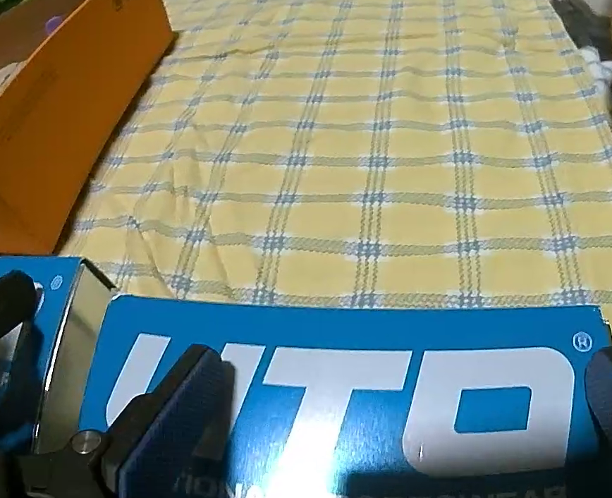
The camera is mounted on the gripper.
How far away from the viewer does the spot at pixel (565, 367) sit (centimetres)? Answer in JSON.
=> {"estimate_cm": 10.2}
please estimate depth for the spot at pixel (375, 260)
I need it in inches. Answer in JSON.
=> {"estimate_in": 7.9}
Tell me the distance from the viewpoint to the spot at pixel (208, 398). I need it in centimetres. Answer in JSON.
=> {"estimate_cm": 10.8}
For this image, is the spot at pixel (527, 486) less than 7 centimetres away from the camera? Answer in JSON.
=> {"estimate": false}
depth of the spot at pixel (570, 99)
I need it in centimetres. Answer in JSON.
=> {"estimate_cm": 23.1}
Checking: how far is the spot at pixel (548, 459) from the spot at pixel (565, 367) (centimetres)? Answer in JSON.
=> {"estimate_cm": 2.8}
